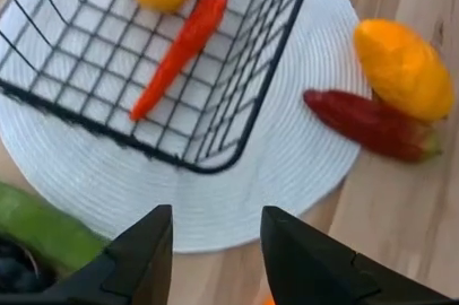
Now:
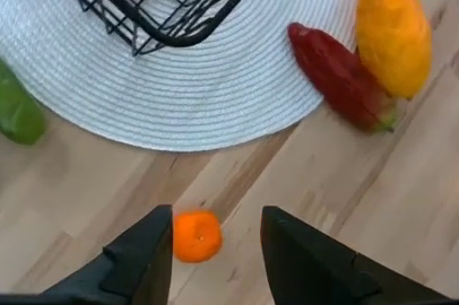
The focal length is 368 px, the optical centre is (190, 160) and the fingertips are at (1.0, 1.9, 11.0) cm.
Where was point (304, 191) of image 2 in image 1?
[378, 241]
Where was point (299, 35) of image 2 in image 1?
[315, 100]
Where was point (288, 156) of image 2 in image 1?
[348, 212]
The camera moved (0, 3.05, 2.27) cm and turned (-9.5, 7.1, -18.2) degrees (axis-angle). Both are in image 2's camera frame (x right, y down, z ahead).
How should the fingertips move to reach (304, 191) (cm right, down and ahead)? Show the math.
Match in image 1: (378, 241)
Lens distortion: small
Corrected for the turn = (378, 241) rotated by (9.5, -7.1, 18.2) degrees = (297, 220)
Disparity in y = 220 − 191 = 29 px
Pixels from centre = 220 − 160 = 60 px
Depth = (focal length × move down − pixels from centre × move ahead) ÷ disparity = (368 × 3.05 − 60 × 2.27) ÷ 29 = (1122.4 − 136.2) ÷ 29 = 986.2 ÷ 29 = 34.0 cm
Right of the camera = (x − centre x) × depth ÷ focal length = (304 − 190) × 34.0 ÷ 368 = 10.5 cm
Down from the camera = (y − centre y) × depth ÷ focal length = (191 − 160) × 34.0 ÷ 368 = 2.9 cm
Offset = (right, down, depth) − fingertips = (10.5, 2.9, 34.0) − (1.0, 1.9, 11.0) = (9.5, 1.0, 23.0) cm
Between the fingers? no
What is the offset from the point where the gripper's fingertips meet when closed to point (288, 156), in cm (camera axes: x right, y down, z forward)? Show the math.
Match in image 1: (348, 212)
Lens distortion: small
Corrected for the turn = (348, 212) rotated by (9.5, -7.1, 18.2) degrees = (282, 188)
Disparity in y = 188 − 156 = 32 px
Pixels from centre = 188 − 160 = 28 px
Depth = (focal length × move down − pixels from centre × move ahead) ÷ disparity = (368 × 3.05 − 28 × 2.27) ÷ 32 = (1122.4 − 63.56) ÷ 32 = 1058.84 ÷ 32 = 33.1 cm
Right of the camera = (x − centre x) × depth ÷ focal length = (288 − 190) × 33.1 ÷ 368 = 8.8 cm
Down from the camera = (y − centre y) × depth ÷ focal length = (156 − 160) × 33.1 ÷ 368 = -0.4 cm
Offset = (right, down, depth) − fingertips = (8.8, -0.4, 33.1) − (1.0, 1.9, 11.0) = (7.8, -2.3, 22.1) cm
Between the fingers? no
